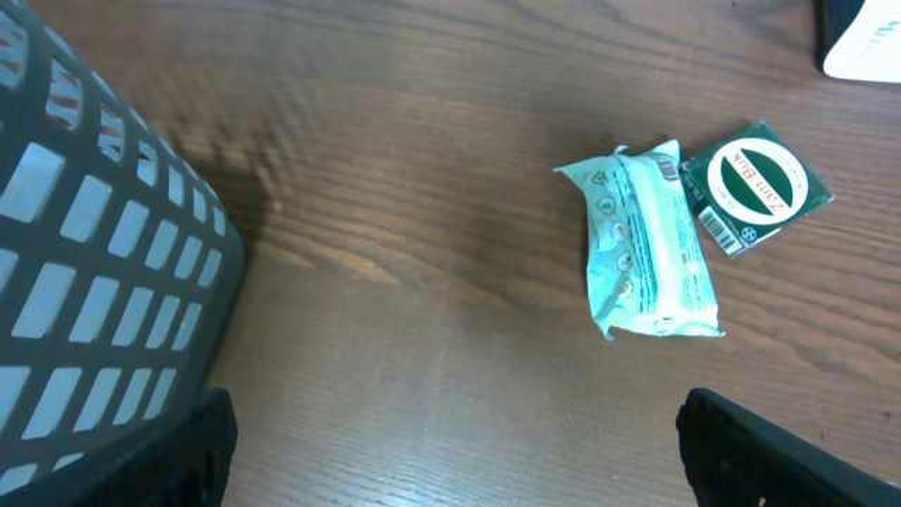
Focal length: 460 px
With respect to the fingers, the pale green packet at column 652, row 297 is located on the right.
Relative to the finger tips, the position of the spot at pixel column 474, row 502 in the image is lower.
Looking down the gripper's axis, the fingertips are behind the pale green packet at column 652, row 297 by 14.2 centimetres.
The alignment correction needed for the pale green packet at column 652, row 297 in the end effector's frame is 10.8 centimetres to the right and 5.8 centimetres down.
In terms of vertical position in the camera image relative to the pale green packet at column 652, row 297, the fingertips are further down.
